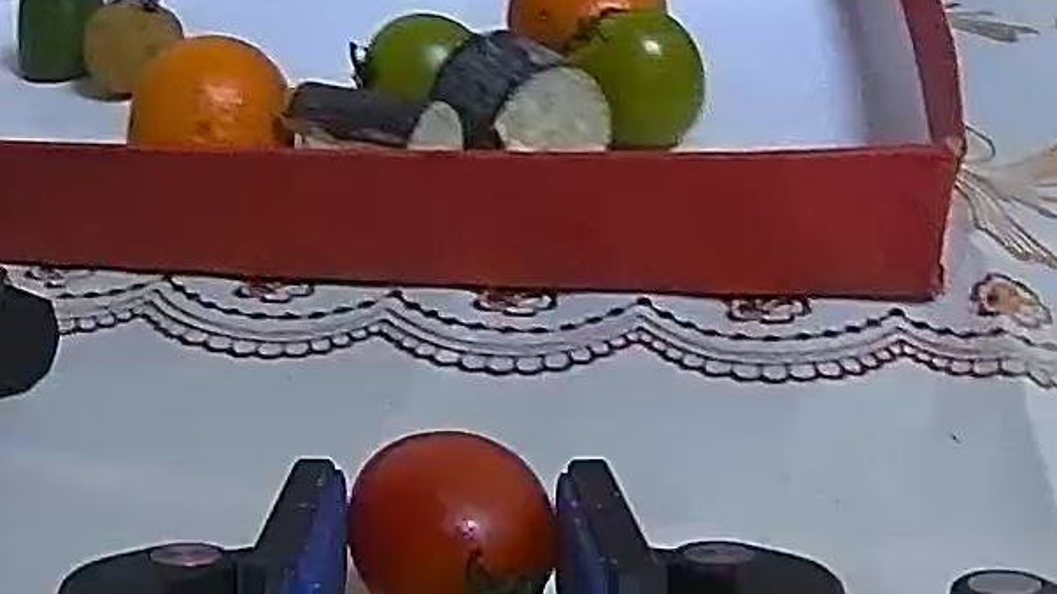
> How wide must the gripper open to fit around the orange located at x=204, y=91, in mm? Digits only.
35
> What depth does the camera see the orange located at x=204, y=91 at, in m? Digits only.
0.281
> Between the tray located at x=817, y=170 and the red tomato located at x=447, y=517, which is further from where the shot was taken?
tray
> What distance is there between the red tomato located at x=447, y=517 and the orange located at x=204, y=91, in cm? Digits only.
16.5
